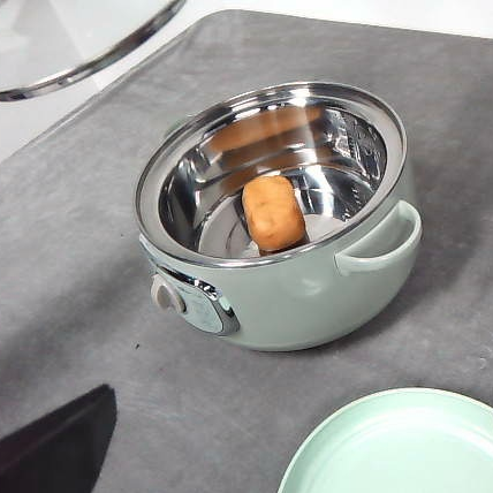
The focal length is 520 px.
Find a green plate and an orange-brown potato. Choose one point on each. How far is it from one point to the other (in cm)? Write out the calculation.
Green plate: at (404, 471), depth ≈ 38.2 cm
Orange-brown potato: at (277, 225), depth ≈ 45.7 cm
Difference across the image ≈ 21.1 cm
Depth difference = 45.7 − 38.2 = 7.5 cm
Distance = √(difference across the image² + depth difference²) = √(21.1² + 7.5²) = 22.4 cm
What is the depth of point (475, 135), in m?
0.614
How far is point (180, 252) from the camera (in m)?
0.405
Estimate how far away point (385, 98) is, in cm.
70.3
